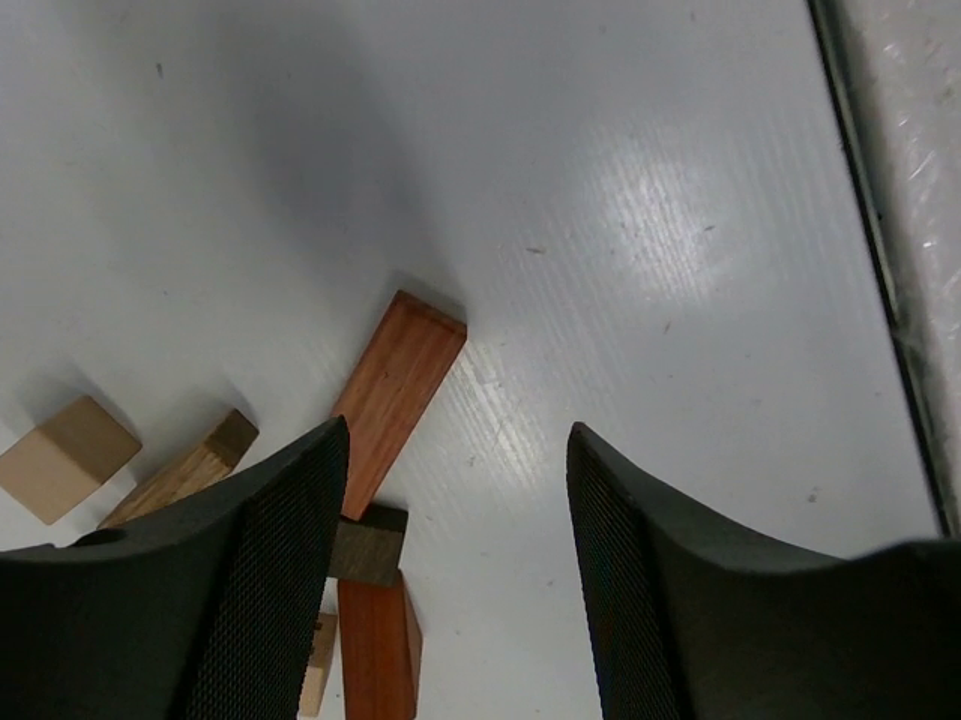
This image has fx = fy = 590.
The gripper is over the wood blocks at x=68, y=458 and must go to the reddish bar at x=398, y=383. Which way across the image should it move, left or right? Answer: Right
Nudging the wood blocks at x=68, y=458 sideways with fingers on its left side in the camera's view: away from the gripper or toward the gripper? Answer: Toward the gripper
